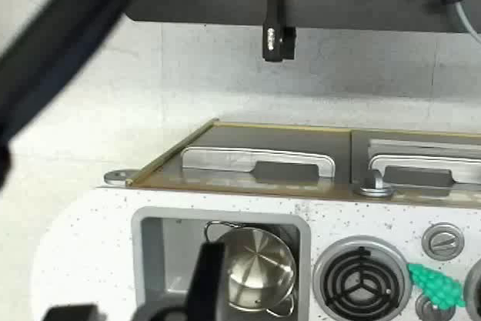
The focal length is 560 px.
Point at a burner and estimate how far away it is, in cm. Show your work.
Position in the image: (359, 289)
Edges: (315, 282), (405, 282)
Size in the image = 405 - 315 = 90 px
True size ≈ 12.1 cm
Depth = focal length × true size / size in the image = 560 × 12.1 / 90 = 75.3 cm
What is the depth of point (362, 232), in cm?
75.5
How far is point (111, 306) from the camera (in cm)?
84.6
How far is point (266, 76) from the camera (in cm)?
126.6
